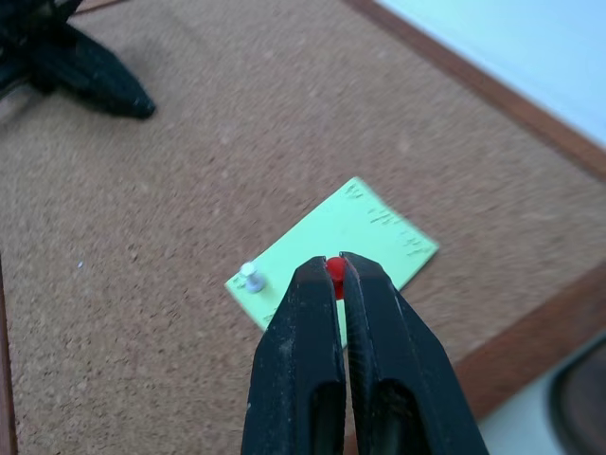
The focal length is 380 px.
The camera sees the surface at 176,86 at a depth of 23.2 cm.
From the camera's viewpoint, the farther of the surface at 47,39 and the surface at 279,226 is the surface at 47,39.
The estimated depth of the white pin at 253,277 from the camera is 14.7 cm.
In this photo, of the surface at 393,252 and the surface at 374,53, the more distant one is the surface at 374,53.
